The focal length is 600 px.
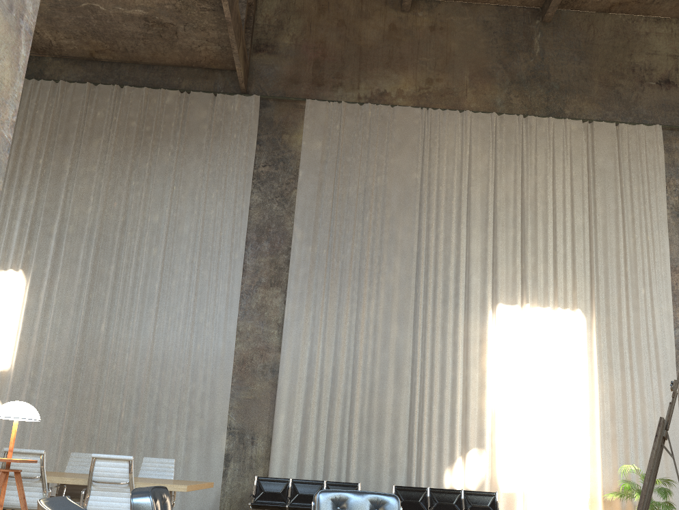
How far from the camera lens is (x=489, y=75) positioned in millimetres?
13916

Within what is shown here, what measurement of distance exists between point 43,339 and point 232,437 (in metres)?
4.13

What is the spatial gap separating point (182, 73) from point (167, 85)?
43 cm

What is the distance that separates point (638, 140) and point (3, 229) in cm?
1332

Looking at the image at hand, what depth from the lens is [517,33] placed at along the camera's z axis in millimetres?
14319

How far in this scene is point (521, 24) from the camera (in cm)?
1440

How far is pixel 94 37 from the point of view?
1305 cm

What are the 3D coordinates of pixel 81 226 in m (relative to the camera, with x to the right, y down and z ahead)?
(-5.18, -0.56, 12.25)

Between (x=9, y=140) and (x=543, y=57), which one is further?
(x=543, y=57)

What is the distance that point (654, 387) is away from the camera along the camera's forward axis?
1144cm

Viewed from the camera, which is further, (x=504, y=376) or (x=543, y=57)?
(x=543, y=57)

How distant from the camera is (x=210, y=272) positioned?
12.0 m

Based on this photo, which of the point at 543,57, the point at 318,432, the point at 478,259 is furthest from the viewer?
the point at 543,57

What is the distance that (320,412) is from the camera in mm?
11059

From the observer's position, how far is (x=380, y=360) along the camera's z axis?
452 inches

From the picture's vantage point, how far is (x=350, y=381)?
11.3 m

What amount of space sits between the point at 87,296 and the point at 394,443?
657 cm

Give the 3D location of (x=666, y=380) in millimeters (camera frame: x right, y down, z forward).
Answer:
(6365, 2440, 11498)

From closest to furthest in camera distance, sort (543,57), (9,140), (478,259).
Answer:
(9,140) → (478,259) → (543,57)

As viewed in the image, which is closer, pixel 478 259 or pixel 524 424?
pixel 524 424

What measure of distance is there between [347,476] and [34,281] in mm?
7156

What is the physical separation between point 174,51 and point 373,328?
23.6ft

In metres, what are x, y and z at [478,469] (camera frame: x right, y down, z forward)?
(2.60, 3.98, 10.81)
